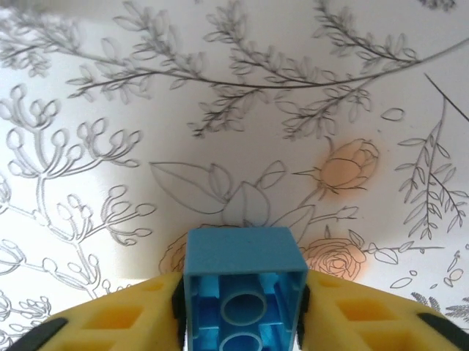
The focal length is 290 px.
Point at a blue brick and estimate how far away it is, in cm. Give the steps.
Position in the image: (245, 273)
Endpoints: (185, 289), (303, 289)
Size in pixels = 303 - 185 = 118 px
Physical size ≈ 3.2 cm
Distance from the camera = focal length × physical size / size in pixels = 290 × 3.2 / 118 = 7.9 cm
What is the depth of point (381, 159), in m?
0.09
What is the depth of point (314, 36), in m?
0.07
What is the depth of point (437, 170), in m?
0.09
